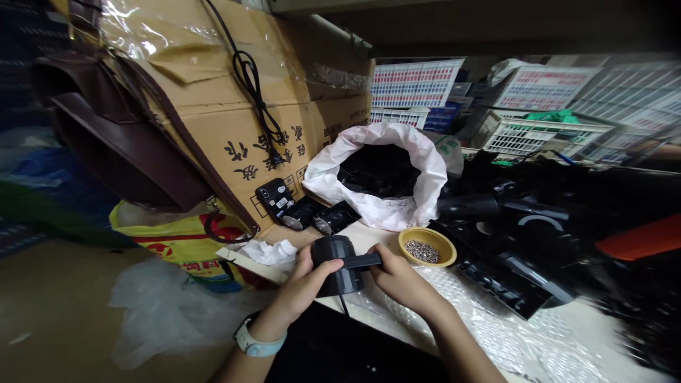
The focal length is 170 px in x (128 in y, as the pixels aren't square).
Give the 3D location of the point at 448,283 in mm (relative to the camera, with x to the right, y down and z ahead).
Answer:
(206, 236, 317)

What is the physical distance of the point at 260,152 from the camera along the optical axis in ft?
1.04

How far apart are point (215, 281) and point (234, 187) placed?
2.547 feet

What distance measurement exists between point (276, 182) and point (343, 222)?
0.693ft

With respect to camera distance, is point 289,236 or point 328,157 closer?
point 289,236

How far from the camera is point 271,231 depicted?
0.41 meters

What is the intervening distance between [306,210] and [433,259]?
1.059 feet

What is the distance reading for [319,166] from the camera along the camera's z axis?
0.47m

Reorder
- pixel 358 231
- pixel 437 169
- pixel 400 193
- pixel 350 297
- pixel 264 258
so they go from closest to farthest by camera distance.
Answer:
pixel 350 297 → pixel 264 258 → pixel 437 169 → pixel 358 231 → pixel 400 193

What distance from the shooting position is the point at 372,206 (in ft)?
1.59

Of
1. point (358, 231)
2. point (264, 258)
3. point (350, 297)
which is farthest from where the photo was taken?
point (358, 231)

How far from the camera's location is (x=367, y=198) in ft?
1.61

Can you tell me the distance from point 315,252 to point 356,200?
23.5 cm

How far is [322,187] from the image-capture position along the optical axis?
46.9 centimetres

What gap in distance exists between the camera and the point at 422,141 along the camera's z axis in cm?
35.6

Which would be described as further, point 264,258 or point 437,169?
point 437,169

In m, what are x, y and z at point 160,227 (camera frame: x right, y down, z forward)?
(-0.487, 0.139, 0.458)

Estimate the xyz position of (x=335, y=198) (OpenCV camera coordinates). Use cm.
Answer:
(-1.1, 3.2, 45.7)

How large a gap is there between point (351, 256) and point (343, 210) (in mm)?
196

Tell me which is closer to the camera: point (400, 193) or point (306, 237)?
point (306, 237)

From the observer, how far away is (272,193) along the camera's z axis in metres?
0.37

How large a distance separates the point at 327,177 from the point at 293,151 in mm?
128

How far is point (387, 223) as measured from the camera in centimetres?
43.7
